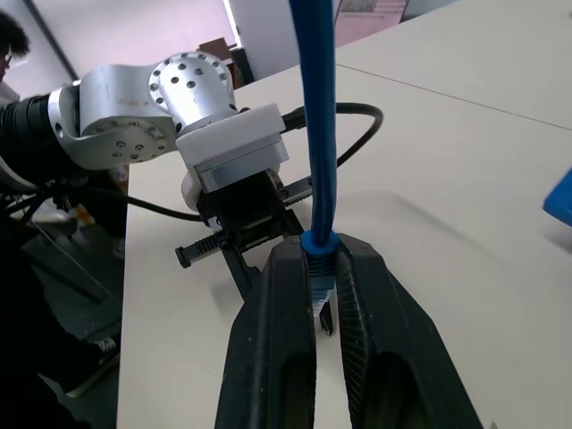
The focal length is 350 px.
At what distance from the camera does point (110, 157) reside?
248mm

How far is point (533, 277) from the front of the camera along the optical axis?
202mm

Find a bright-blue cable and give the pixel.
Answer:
[319, 135]

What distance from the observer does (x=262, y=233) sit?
0.218m

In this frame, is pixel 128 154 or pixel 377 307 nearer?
pixel 377 307

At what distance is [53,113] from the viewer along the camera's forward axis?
224 mm

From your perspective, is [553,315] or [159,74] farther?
[159,74]

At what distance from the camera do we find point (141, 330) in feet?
0.813

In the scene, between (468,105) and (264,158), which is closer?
(264,158)

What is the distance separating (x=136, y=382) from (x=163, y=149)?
155 mm

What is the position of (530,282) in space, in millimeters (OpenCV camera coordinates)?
(142, 38, 200)

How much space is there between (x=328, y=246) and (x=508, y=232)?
196mm

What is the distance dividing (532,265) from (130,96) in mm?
268

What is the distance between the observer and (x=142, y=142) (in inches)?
9.51

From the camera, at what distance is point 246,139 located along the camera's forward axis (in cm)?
16.1

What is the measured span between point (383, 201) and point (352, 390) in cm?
23.2

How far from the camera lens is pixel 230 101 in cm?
23.2

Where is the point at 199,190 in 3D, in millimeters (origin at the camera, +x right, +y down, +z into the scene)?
(-49, -16, 210)
